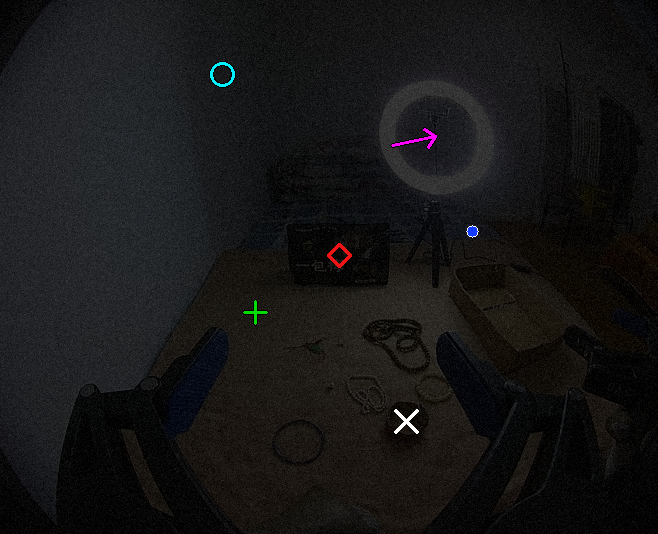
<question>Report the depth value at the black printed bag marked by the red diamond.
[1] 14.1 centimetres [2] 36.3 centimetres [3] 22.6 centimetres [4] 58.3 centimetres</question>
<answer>4</answer>
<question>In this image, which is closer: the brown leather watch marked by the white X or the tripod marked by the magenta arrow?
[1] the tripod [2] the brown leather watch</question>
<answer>2</answer>
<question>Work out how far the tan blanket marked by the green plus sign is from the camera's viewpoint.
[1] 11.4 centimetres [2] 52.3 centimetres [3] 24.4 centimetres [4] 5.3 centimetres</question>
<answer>2</answer>
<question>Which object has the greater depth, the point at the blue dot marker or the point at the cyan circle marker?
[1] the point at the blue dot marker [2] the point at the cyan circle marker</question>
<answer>1</answer>
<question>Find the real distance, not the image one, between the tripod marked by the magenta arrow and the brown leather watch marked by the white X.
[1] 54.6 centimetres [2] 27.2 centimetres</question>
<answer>1</answer>
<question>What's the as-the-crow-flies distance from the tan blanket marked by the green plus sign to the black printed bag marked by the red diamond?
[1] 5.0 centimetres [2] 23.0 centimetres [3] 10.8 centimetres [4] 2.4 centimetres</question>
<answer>2</answer>
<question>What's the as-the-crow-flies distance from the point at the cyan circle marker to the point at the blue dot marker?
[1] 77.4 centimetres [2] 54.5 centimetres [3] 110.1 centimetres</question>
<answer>3</answer>
